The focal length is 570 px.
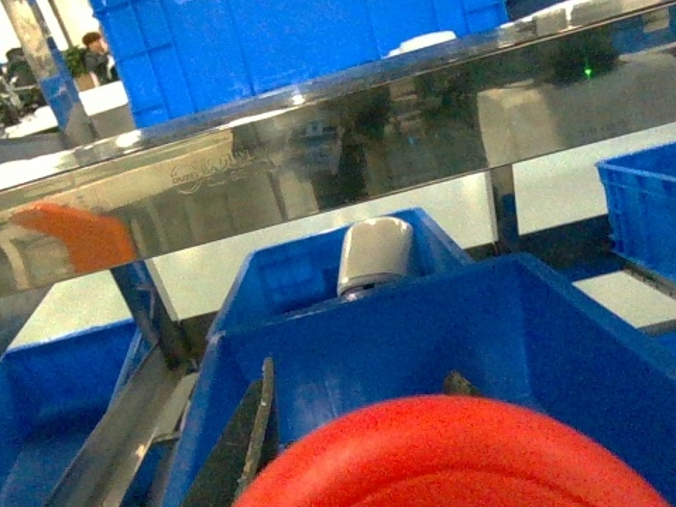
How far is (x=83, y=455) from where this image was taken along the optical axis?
2.243ft

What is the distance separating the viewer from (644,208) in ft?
2.895

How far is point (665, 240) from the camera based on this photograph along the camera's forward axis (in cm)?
84.6

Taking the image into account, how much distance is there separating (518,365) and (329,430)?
60.4 centimetres

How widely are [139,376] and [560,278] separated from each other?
680mm

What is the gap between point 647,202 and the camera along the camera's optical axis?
870mm

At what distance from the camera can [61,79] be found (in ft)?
2.830

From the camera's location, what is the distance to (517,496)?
65 millimetres

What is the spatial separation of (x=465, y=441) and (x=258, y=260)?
0.966 meters

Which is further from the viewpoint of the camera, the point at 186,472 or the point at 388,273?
the point at 388,273

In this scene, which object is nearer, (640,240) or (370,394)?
(370,394)

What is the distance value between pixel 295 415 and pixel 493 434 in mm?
603

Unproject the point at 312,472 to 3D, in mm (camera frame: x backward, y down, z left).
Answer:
(-66, 26, 3)

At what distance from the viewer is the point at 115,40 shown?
0.570 meters

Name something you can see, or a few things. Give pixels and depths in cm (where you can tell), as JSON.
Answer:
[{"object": "large blue bin", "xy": [521, 333], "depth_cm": 62.4}, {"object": "steel rail", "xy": [268, 178]}]

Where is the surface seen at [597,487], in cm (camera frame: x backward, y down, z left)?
(-6.6, 2.7, -3.0)

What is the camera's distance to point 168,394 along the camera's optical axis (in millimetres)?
975

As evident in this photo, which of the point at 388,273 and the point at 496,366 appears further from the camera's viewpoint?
the point at 388,273
